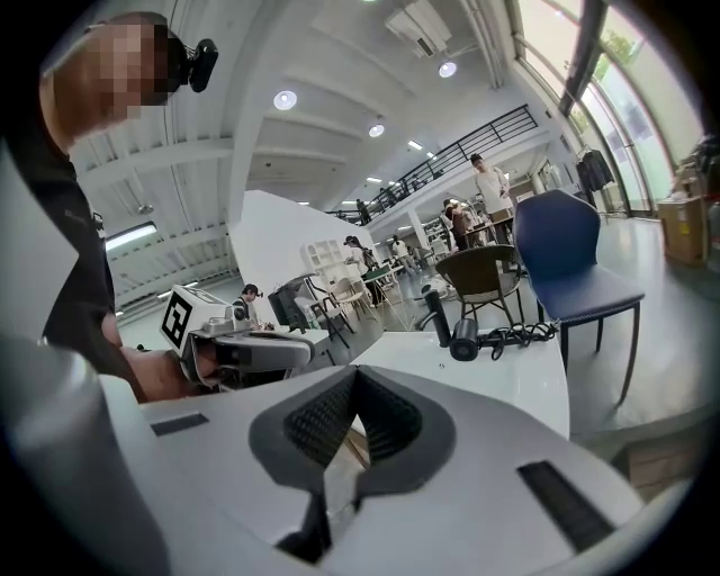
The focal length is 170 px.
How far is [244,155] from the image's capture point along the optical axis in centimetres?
127.6

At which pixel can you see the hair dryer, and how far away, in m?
(464, 340), 0.360 m

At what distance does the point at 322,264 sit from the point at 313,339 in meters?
3.14

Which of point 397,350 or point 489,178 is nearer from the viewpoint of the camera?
point 397,350

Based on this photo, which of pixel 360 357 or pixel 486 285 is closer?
pixel 360 357

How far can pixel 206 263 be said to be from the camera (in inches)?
136.40

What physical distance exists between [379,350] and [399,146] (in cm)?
745.9

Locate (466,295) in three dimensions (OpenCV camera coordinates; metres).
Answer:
(0.630, 0.071, 0.919)

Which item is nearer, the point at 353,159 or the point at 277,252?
the point at 277,252

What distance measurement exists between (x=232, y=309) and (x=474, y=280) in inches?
40.06

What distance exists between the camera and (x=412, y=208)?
19.501ft

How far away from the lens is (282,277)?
10.211 feet

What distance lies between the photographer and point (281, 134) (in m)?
3.92

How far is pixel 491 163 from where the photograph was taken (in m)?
3.54

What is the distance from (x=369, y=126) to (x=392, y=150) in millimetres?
1280

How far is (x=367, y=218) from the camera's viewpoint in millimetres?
7440

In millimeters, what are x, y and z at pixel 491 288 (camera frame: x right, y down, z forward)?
(706, 28, 789)

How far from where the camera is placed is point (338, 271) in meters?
4.37
